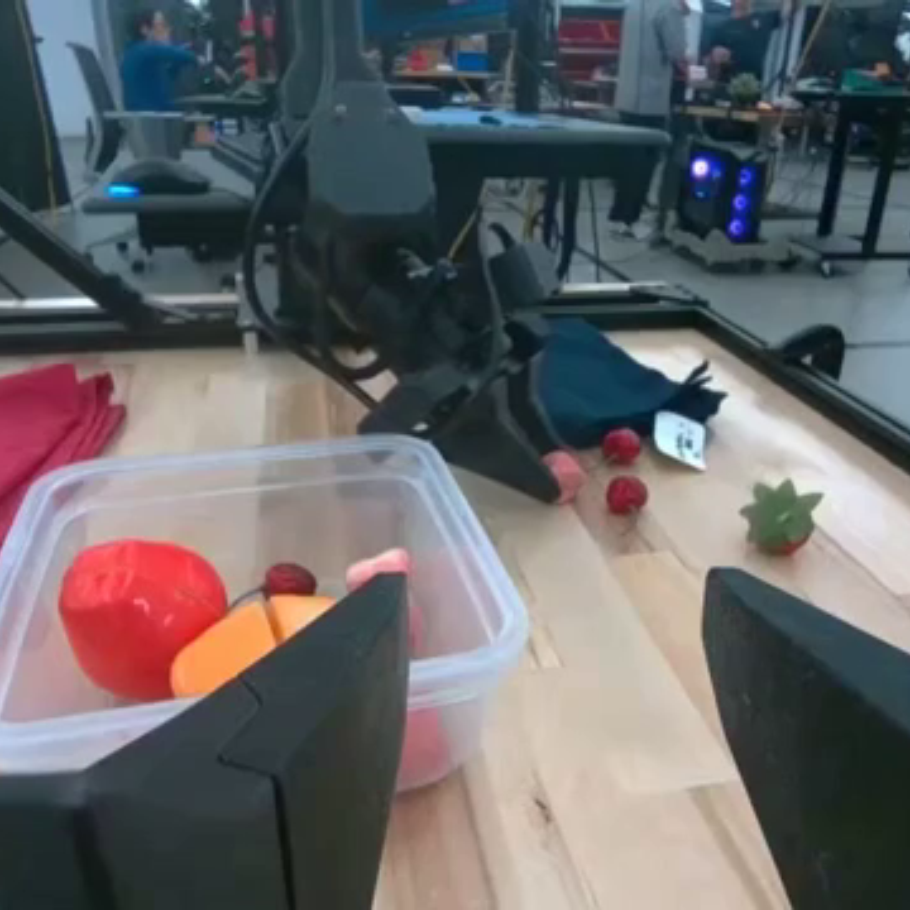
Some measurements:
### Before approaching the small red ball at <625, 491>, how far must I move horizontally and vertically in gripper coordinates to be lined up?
It's 7.0 cm right and 12.4 cm down.

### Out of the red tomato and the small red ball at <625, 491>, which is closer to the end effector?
The red tomato is nearer.

